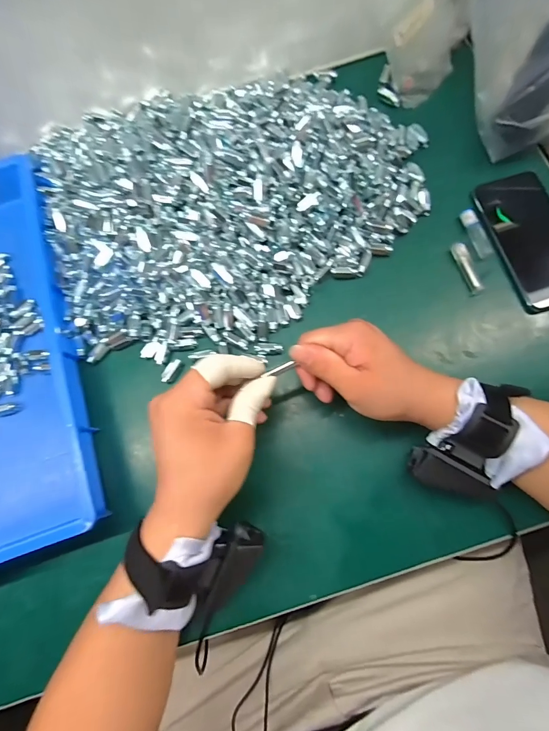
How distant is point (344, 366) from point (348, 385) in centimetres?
1.6

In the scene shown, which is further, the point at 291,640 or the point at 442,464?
the point at 291,640

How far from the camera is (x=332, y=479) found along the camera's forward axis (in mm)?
345

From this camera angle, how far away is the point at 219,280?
1.200 ft

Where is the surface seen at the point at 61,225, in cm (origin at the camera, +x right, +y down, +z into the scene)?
(-23.8, -15.7, 40.4)

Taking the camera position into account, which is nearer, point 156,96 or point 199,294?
point 199,294

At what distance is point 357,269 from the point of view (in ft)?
1.243

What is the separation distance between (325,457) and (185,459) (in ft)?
0.505

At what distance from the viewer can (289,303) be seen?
37.8 cm

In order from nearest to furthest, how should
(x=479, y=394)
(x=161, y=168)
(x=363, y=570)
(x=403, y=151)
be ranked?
1. (x=479, y=394)
2. (x=363, y=570)
3. (x=161, y=168)
4. (x=403, y=151)

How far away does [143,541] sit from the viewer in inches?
10.12

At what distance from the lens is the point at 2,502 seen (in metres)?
0.359

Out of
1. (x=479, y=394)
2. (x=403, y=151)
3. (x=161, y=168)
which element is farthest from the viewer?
(x=403, y=151)

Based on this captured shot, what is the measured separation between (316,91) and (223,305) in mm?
304

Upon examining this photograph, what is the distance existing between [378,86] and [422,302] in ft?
0.955

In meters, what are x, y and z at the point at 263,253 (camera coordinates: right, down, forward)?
(-0.011, -0.115, 0.366)

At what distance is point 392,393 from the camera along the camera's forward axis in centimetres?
28.3

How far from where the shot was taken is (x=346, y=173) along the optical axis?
378 millimetres

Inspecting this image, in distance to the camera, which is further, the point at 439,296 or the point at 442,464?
the point at 439,296

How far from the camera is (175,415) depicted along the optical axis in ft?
0.810

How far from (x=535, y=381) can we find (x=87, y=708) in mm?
448

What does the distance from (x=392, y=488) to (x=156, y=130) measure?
437 millimetres

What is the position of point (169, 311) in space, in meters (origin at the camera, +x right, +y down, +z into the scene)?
(-0.113, -0.059, 0.387)
